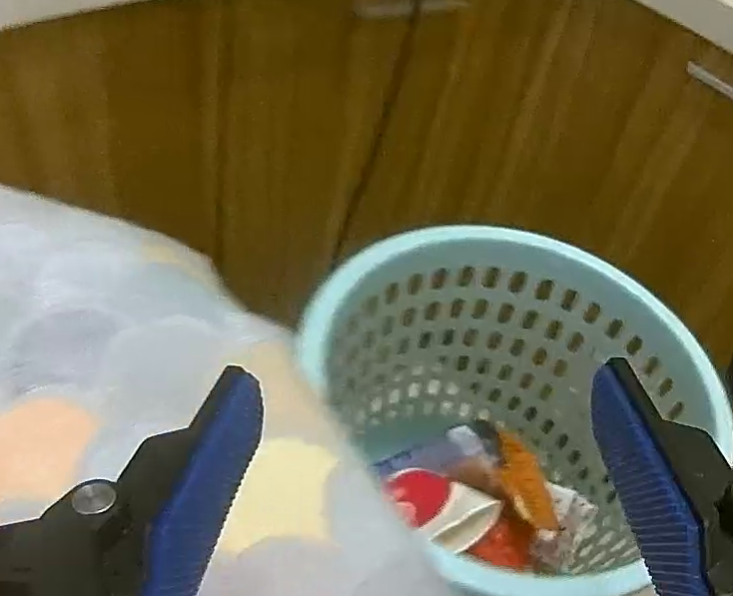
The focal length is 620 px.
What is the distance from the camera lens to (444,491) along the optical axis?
1.360 ft

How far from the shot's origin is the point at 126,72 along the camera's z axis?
401mm

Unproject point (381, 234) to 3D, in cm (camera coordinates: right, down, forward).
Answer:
(2.0, -8.2, 78.6)

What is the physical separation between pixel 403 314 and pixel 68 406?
0.270 m

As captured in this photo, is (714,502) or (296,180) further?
(296,180)

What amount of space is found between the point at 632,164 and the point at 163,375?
64.5cm

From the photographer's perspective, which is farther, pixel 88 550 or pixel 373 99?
pixel 373 99

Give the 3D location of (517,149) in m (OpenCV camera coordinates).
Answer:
(0.212, -0.208, 0.828)

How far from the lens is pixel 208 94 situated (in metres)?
0.465

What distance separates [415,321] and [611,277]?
14.8cm

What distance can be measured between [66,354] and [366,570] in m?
0.144

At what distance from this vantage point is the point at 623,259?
76.3 cm

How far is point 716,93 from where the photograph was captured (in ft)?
1.877

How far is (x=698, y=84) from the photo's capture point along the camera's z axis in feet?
1.917

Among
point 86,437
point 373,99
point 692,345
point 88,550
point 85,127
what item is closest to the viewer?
point 88,550

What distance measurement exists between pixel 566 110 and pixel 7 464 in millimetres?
736

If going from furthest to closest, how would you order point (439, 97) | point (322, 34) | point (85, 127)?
1. point (439, 97)
2. point (322, 34)
3. point (85, 127)

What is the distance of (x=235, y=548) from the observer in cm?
19.8

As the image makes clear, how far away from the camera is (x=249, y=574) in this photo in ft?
0.632

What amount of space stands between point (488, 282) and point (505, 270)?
16 millimetres

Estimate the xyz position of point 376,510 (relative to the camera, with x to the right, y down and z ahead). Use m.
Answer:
(0.003, 0.080, 0.221)

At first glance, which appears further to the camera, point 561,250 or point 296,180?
point 296,180

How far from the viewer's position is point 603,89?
2.246 ft
